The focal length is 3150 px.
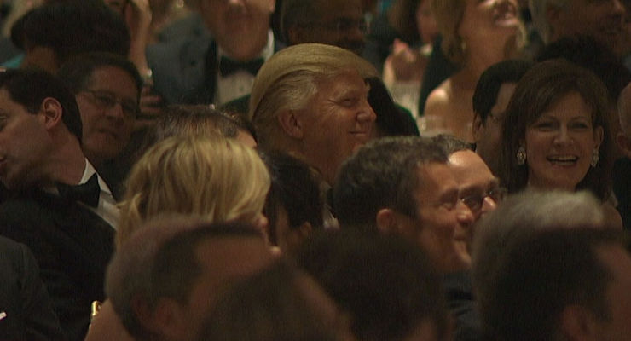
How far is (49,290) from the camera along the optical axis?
8656mm

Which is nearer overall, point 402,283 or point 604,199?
point 402,283

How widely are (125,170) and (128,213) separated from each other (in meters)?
2.81

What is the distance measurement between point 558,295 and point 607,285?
0.31ft

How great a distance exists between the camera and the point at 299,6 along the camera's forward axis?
38.3 ft

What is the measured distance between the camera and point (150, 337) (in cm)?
565

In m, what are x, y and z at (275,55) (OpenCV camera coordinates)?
(-0.13, -0.38, 10.56)

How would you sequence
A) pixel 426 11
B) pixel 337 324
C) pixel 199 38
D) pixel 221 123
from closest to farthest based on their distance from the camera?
pixel 337 324 < pixel 221 123 < pixel 199 38 < pixel 426 11

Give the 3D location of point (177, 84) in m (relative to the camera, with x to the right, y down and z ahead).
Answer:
(-0.53, -0.33, 12.21)

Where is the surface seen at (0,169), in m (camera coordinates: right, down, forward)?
(-0.94, 0.00, 9.35)

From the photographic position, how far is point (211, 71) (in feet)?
40.7

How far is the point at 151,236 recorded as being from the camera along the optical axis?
587 cm

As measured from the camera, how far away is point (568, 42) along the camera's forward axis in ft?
38.7

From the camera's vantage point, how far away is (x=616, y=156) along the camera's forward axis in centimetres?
1065

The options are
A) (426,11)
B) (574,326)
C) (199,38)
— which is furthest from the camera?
(426,11)

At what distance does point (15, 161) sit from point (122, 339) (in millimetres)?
2936

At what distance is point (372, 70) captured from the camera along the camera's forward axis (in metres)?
10.9

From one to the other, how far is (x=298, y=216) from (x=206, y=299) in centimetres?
267

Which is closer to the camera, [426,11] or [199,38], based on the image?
[199,38]

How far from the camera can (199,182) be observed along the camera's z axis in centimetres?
727

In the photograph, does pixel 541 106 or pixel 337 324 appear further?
pixel 541 106

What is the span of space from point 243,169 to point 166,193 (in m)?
0.19

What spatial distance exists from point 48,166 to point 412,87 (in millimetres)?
4721
